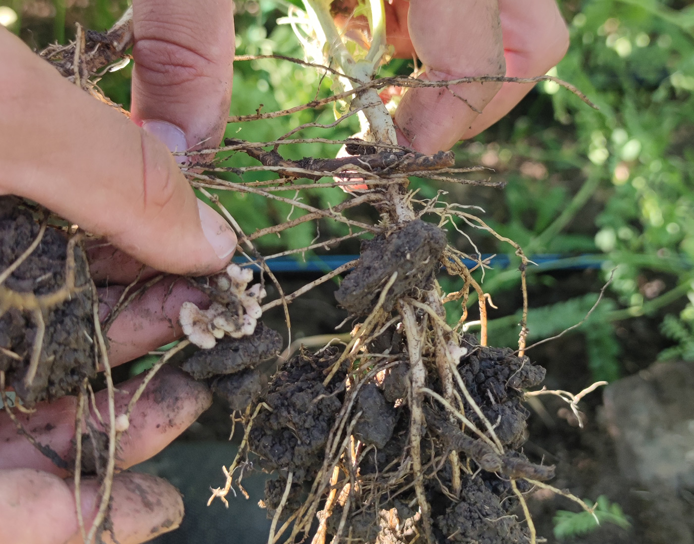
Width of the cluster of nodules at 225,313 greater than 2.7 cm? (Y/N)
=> N
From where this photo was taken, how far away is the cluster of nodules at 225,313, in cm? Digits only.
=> 11.5
